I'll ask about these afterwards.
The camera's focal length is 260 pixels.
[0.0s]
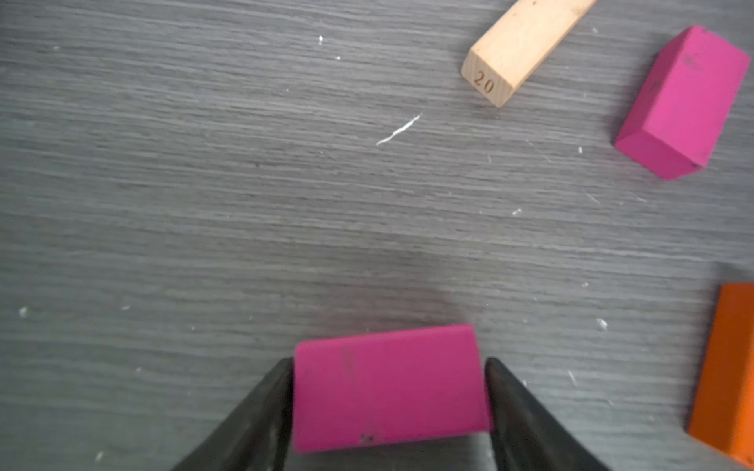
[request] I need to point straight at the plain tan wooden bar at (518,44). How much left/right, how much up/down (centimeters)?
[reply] right: 5.4, up: 10.2
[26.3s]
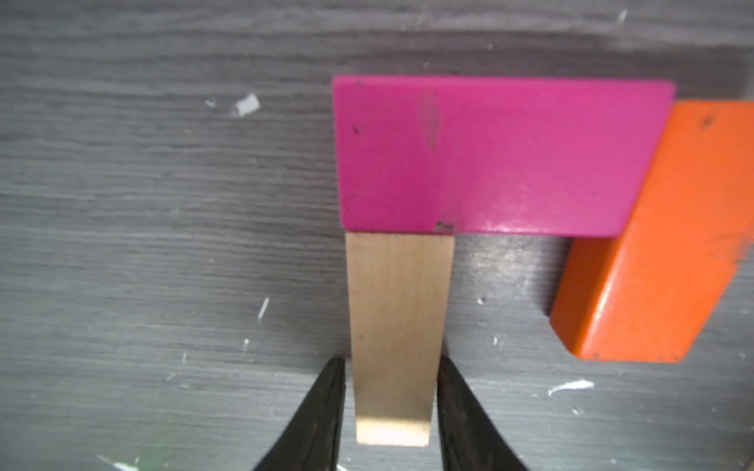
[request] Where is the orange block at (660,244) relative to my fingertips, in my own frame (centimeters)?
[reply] right: 5.8, up: 6.0, back: 1.5
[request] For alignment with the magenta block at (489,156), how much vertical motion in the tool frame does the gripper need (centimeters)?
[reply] up: 7.7
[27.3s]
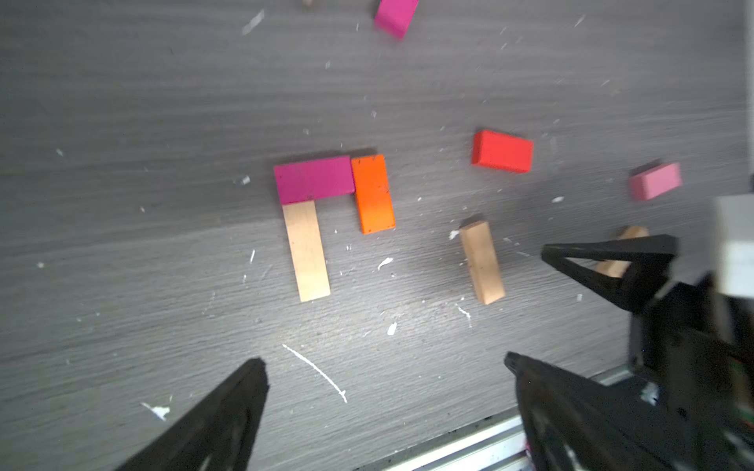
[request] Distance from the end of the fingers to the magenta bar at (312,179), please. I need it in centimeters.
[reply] 15.0
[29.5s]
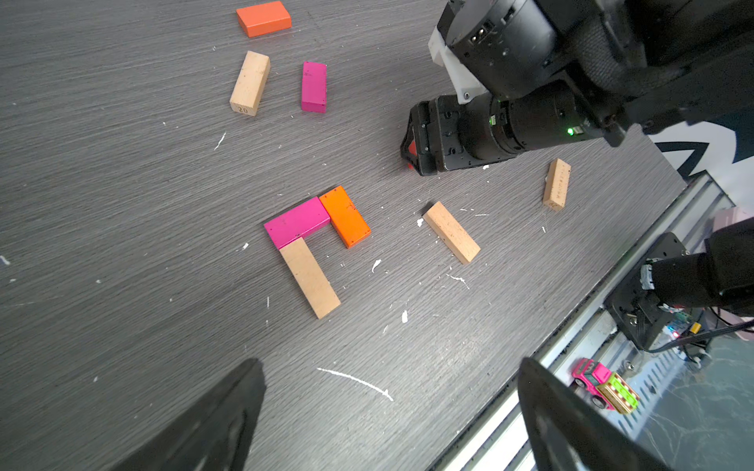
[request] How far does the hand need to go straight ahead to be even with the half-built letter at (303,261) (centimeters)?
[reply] 15.5
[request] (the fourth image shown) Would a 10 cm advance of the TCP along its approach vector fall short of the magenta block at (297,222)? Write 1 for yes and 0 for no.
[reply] 1
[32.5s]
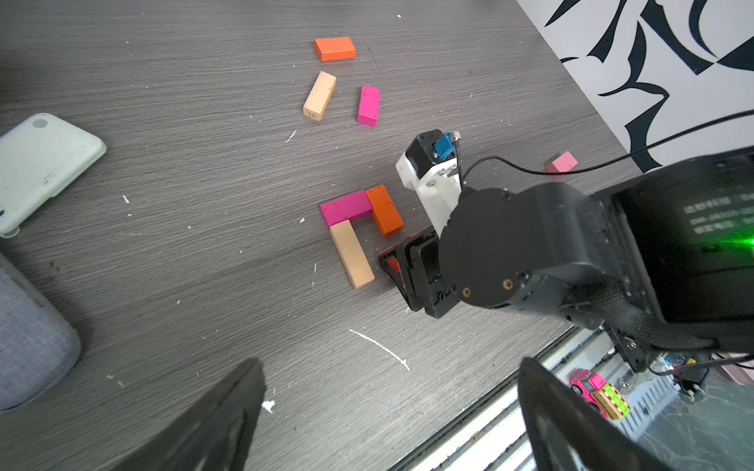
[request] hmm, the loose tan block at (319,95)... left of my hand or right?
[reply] left
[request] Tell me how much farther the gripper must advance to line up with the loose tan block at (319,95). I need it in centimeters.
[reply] 35.2
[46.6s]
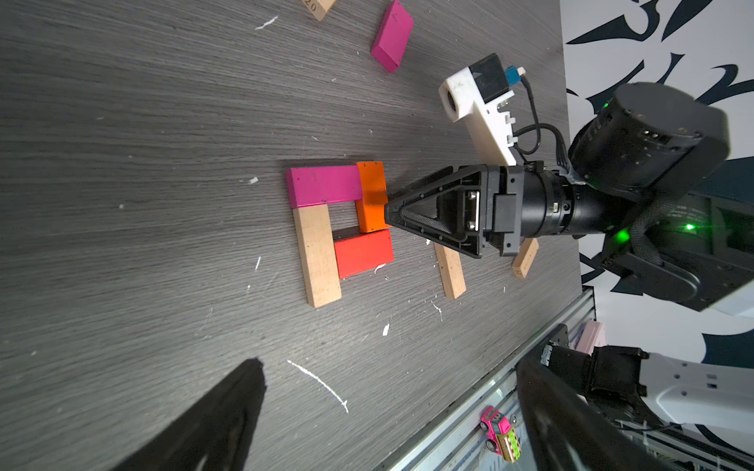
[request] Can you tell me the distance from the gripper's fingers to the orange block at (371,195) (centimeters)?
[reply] 16.6
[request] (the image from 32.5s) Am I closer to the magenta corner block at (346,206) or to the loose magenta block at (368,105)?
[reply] magenta corner block
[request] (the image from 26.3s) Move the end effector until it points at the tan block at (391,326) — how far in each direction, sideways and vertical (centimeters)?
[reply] right: 0.2, up: 3.8
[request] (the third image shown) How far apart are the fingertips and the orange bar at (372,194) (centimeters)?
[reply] 14.5
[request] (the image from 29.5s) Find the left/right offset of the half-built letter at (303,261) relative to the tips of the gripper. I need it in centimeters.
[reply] left: 7.9
